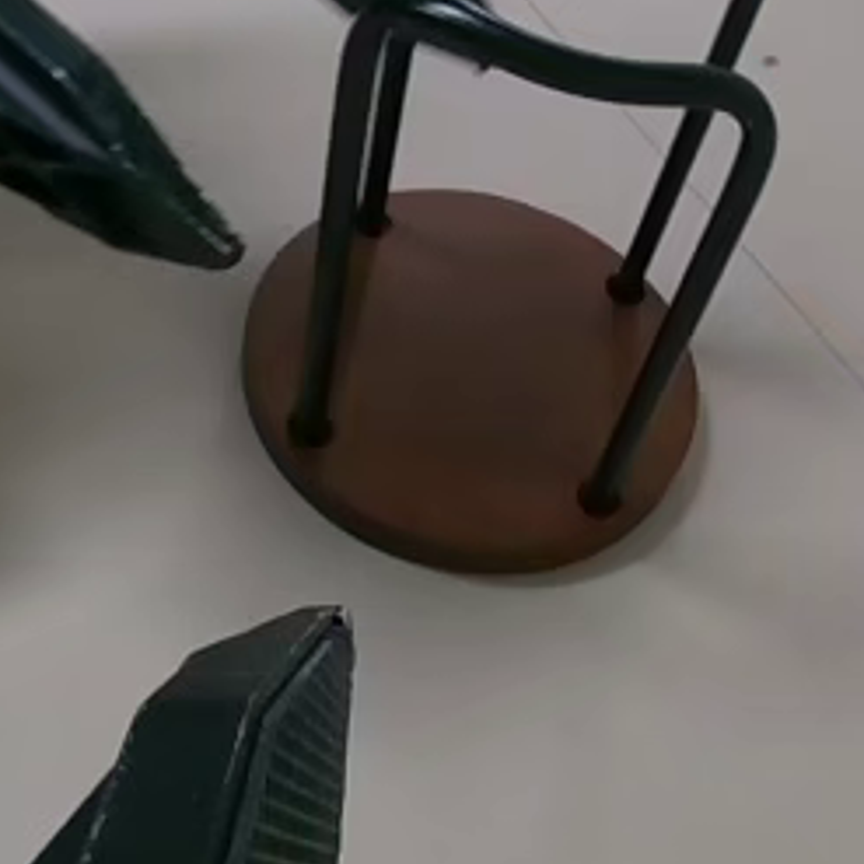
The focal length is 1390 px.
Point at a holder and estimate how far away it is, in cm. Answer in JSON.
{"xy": [470, 379], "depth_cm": 30.9}
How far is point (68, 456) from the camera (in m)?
0.283
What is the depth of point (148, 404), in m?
0.294
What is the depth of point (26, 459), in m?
0.281
